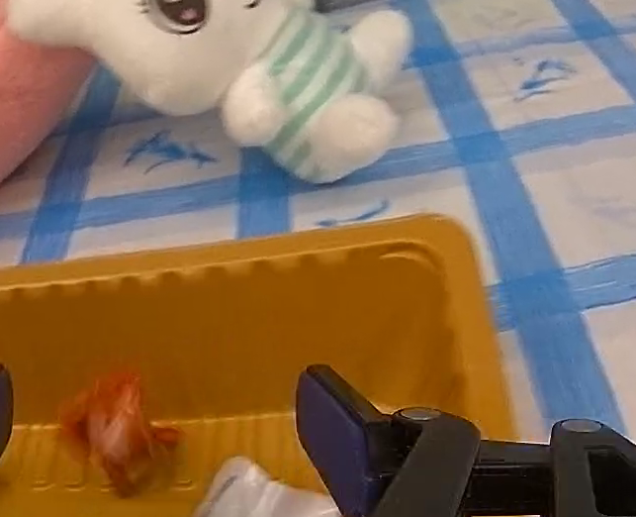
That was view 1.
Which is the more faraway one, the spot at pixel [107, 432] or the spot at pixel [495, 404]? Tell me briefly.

The spot at pixel [107, 432] sits farther back.

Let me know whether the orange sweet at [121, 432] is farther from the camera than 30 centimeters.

no

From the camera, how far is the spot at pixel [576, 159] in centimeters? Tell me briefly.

Maybe 36.4 centimeters.

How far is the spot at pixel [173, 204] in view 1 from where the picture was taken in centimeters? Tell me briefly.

It's roughly 39.0 centimeters from the lens.

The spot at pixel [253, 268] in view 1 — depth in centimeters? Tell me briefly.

24.1 centimeters from the camera.

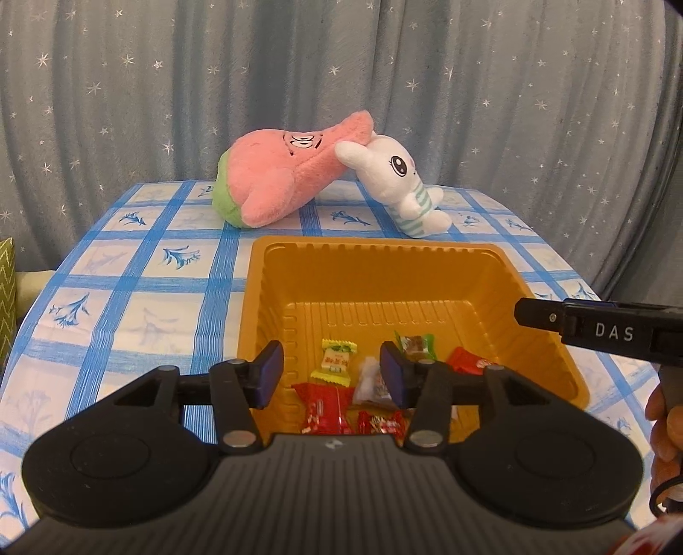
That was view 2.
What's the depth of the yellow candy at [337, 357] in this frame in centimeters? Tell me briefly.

The depth is 26.3 centimeters.

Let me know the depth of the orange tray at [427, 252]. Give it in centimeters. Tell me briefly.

Around 31.7 centimeters.

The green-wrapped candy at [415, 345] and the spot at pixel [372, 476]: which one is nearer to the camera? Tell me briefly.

That would be the spot at pixel [372, 476].

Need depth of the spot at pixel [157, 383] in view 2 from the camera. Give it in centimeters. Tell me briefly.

It's about 8.2 centimeters away.

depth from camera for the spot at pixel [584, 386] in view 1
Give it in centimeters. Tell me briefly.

Looks like 26.5 centimeters.

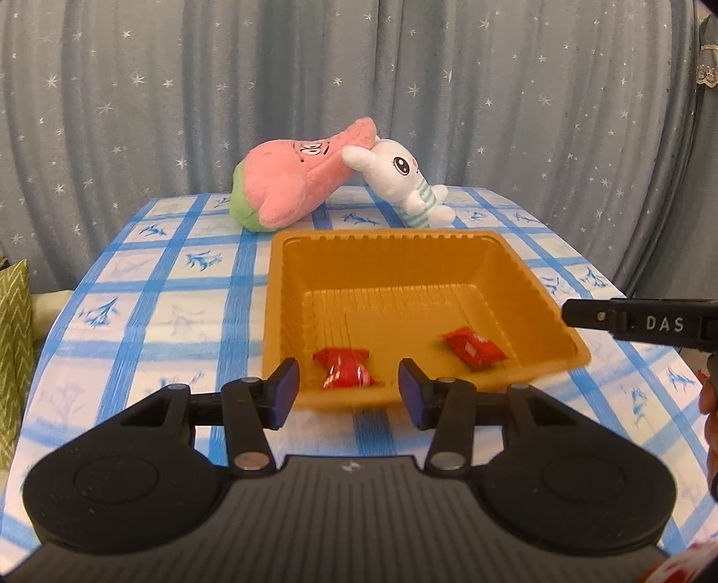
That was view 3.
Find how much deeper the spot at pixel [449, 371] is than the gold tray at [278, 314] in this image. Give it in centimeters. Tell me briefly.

Estimated 4.0 centimeters.

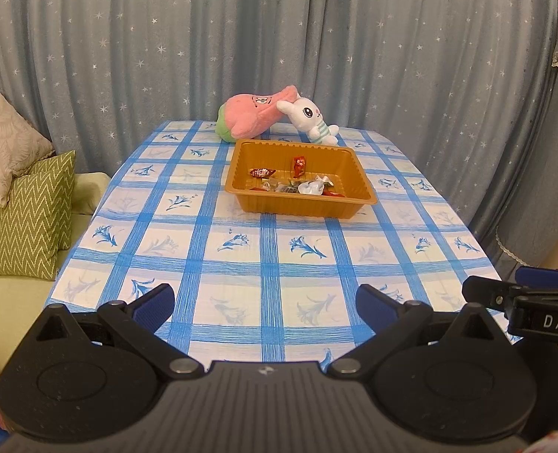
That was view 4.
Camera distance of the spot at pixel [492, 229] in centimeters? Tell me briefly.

126.0 centimeters from the camera.

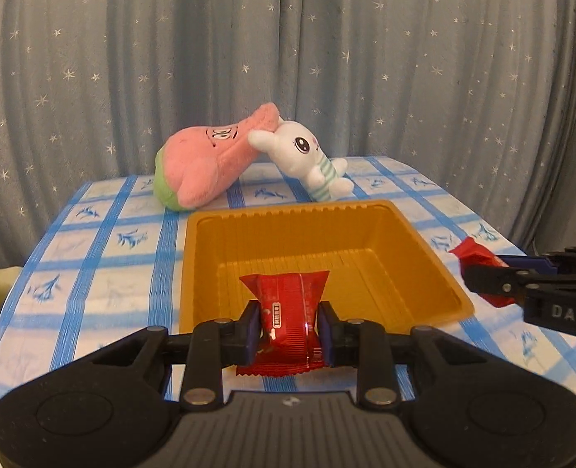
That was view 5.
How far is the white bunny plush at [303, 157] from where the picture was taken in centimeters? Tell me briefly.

Maybe 47.3 centimeters.

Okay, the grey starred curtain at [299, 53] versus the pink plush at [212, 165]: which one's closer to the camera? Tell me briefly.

The pink plush is closer.

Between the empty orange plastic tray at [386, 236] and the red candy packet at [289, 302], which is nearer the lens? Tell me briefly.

The red candy packet is in front.

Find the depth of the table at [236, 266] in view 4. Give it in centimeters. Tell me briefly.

41.5 centimeters.

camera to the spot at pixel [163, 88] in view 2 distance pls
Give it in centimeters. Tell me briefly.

I'd estimate 47.9 centimeters.

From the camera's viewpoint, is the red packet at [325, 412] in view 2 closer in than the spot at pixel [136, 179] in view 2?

yes

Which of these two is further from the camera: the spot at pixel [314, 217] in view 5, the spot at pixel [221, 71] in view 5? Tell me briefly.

The spot at pixel [221, 71] in view 5 is more distant.

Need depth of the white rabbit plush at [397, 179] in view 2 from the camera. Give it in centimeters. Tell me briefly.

Looks like 39.0 centimeters.

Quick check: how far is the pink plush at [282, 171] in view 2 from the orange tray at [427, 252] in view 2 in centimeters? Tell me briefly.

Roughly 20.2 centimeters.

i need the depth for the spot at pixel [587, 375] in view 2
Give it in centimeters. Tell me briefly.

The camera is 27.1 centimeters from the spot at pixel [587, 375] in view 2.

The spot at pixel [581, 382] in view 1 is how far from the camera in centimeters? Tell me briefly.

Maybe 26.7 centimeters.

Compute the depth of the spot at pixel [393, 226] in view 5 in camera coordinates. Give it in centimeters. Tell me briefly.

About 39.0 centimeters.

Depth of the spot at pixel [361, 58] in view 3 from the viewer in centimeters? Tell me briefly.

Close to 52.6 centimeters.

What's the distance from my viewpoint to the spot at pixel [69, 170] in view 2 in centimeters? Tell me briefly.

Around 52.4 centimeters.

